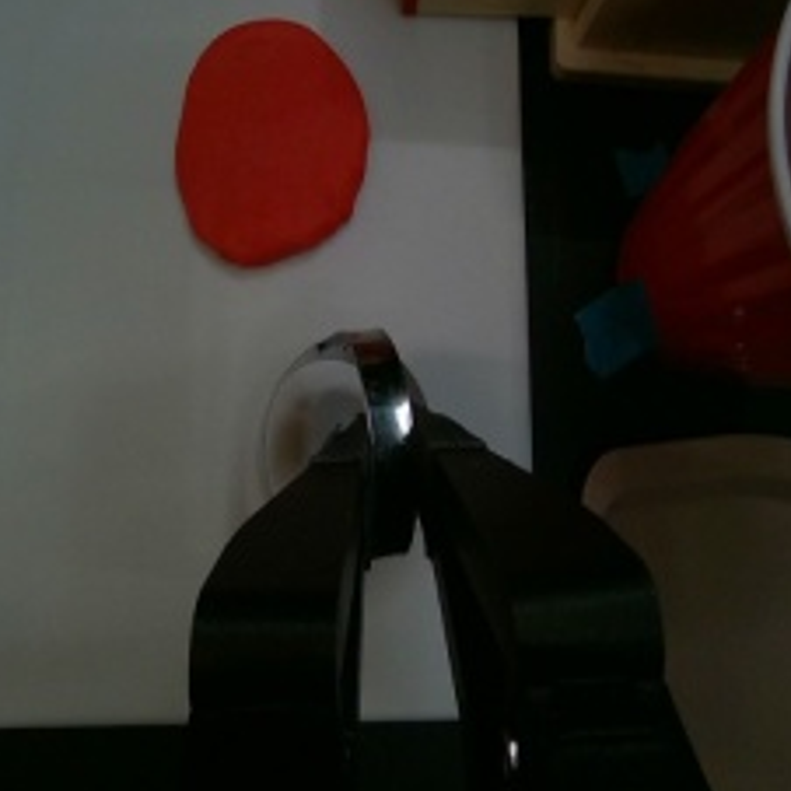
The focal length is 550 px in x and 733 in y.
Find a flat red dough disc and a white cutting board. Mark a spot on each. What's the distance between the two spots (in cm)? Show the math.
Flat red dough disc: pixel (271, 141), depth ≈ 22.6 cm
White cutting board: pixel (57, 453), depth ≈ 21.9 cm
Offset across the image ≈ 12.8 cm
Depth offset = 22.6 − 21.9 = 0.7 cm
Straight-line distance = √(offset across the image² + depth offset²) = √(12.8² + 0.7²) = 12.8 cm
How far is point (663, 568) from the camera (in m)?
0.227
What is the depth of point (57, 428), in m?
0.220
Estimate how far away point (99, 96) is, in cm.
23.7
